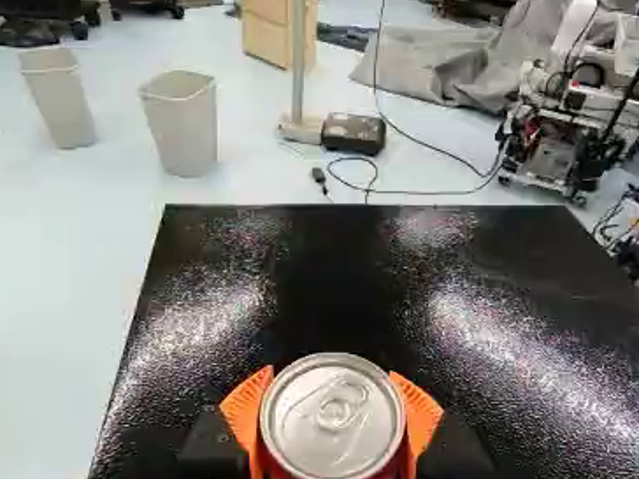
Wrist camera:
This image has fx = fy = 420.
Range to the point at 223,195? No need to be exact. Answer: 205 cm
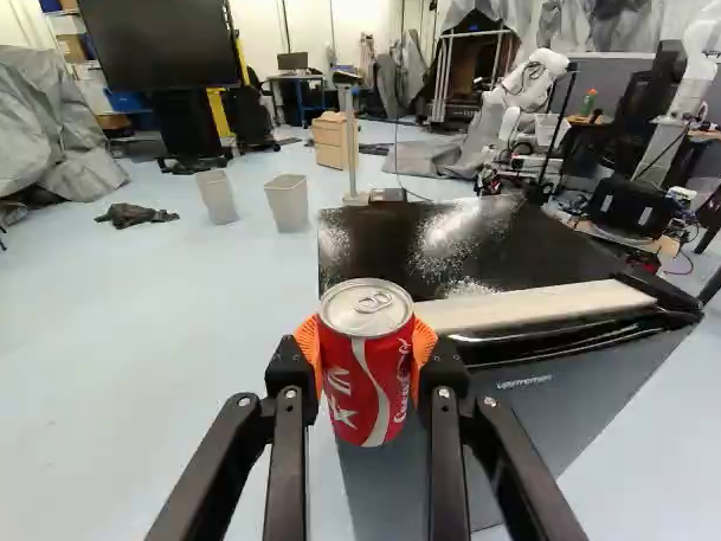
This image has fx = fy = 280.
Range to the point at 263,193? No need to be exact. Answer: 314 cm
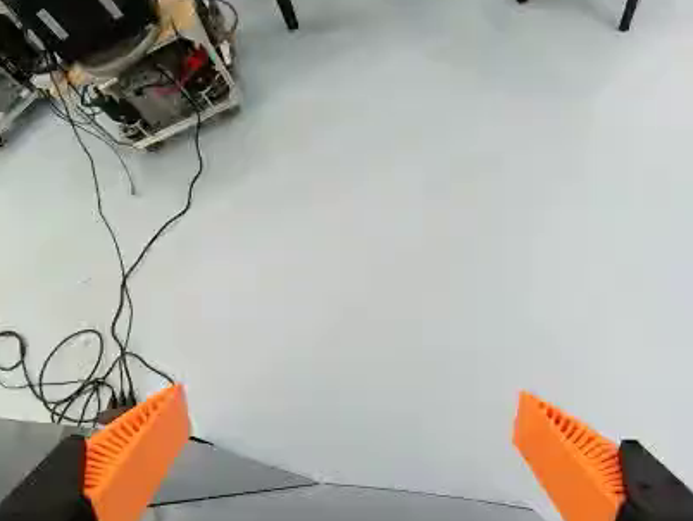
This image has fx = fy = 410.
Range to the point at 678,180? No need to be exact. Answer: 105 cm
